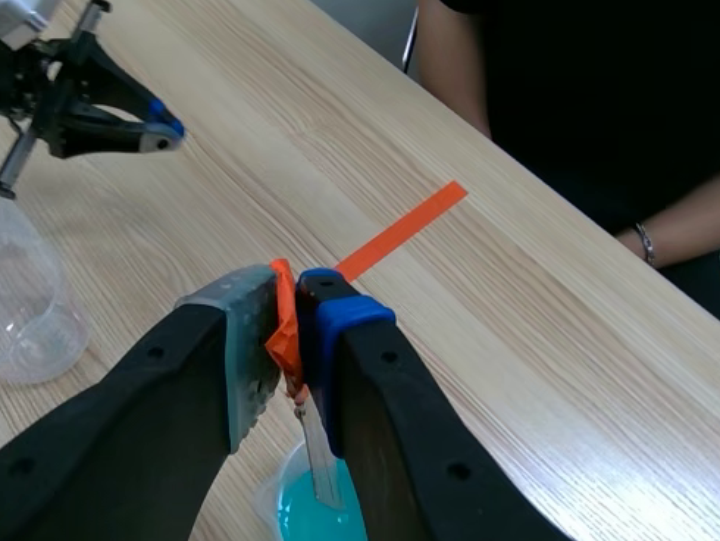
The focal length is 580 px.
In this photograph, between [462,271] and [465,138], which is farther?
[465,138]

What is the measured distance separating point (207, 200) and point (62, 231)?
128mm

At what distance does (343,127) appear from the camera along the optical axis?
0.566m

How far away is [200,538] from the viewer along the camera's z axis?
379mm

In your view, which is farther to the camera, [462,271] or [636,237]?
[636,237]

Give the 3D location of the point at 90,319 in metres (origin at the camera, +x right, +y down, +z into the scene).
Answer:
(-0.216, 0.039, 0.453)

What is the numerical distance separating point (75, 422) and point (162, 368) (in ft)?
0.050

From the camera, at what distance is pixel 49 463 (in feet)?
0.206

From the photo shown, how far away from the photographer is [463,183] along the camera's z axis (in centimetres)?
53.8

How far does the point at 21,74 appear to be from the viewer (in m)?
0.367

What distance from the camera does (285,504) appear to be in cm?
37.3

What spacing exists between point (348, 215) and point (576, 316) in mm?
211

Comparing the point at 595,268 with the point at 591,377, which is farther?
the point at 595,268

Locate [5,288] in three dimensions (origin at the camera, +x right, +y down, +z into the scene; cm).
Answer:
(-28.2, 1.5, 44.5)

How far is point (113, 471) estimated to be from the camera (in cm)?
7.0

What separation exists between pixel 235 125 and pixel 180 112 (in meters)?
0.059

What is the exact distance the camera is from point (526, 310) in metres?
0.476

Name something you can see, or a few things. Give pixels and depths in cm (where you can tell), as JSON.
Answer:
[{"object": "blue cup", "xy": [324, 527], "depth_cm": 36.9}, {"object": "strip", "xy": [318, 453]}]
